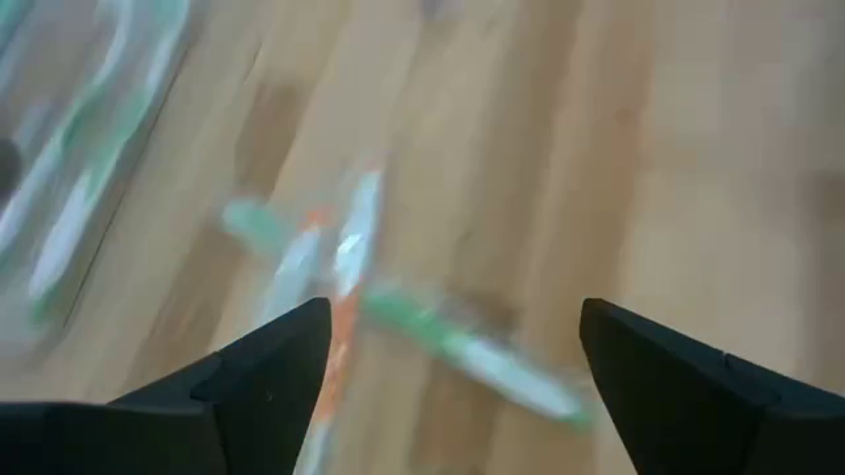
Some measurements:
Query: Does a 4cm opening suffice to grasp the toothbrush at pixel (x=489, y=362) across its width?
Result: Yes.
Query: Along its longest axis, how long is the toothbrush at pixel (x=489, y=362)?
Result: About 11.4cm.
